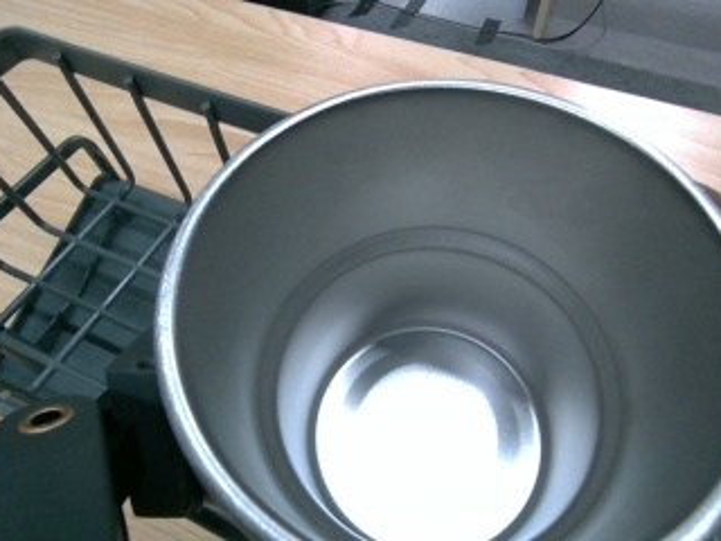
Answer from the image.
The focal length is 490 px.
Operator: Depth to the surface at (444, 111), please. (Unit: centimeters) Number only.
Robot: 7.5
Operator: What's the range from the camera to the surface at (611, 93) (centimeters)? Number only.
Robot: 28.2
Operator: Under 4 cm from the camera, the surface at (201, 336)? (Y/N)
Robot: N
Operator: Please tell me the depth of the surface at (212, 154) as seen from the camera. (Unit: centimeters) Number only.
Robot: 27.2
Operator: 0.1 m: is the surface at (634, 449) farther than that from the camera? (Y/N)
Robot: N
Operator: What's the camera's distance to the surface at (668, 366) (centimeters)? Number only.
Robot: 6.4
